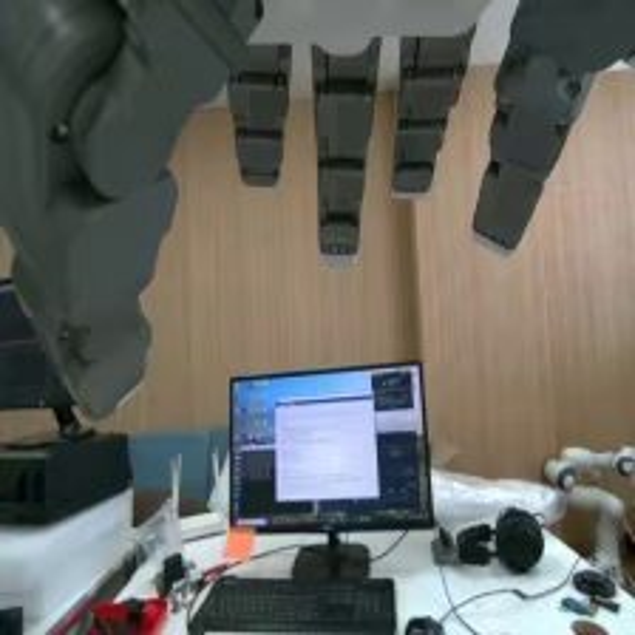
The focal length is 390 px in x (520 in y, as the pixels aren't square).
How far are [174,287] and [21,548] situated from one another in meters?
2.040

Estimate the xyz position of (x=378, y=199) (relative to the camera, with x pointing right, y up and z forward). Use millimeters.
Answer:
(412, 636, 2820)

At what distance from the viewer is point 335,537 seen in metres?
1.072

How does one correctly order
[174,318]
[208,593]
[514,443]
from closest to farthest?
[208,593] < [514,443] < [174,318]

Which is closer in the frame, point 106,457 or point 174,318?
point 106,457

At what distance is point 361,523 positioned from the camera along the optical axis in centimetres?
98.4

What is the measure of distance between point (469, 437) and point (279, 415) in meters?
1.804

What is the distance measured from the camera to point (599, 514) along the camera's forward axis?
7.440 feet

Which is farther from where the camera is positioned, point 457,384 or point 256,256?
point 256,256

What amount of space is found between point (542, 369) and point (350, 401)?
2017 mm

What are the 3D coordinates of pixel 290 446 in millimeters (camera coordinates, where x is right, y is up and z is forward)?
(-84, -264, 1046)

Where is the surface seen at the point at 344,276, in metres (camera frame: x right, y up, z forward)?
(0.164, 0.216, 2.804)

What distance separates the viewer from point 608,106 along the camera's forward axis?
2.754 meters

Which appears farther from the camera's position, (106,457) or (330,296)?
(330,296)

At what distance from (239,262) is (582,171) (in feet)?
8.148

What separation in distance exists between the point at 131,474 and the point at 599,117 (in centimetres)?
333.2

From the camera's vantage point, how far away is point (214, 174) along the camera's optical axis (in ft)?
9.479

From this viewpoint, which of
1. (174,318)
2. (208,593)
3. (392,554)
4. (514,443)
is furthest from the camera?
(174,318)

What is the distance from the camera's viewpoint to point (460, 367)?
8.254ft

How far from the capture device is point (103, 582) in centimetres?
106.5

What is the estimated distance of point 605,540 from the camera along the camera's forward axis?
2.281 metres

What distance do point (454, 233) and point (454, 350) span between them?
1.916 feet

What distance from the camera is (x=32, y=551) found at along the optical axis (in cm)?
88.7
